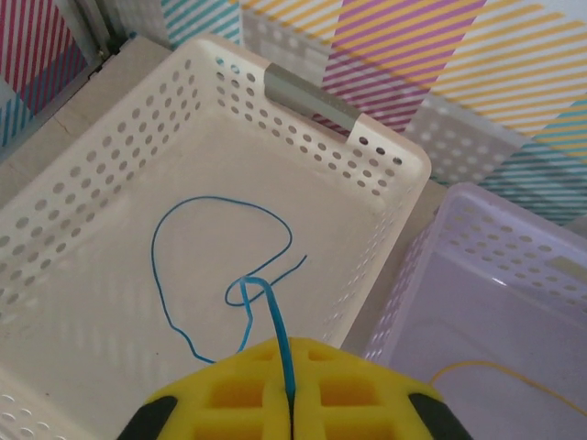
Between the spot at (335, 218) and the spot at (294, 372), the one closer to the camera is the spot at (294, 372).
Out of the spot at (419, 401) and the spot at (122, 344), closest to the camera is the spot at (419, 401).
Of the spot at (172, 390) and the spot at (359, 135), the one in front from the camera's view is the spot at (172, 390).
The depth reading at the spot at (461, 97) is 28 cm.
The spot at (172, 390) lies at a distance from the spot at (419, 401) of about 4 cm.
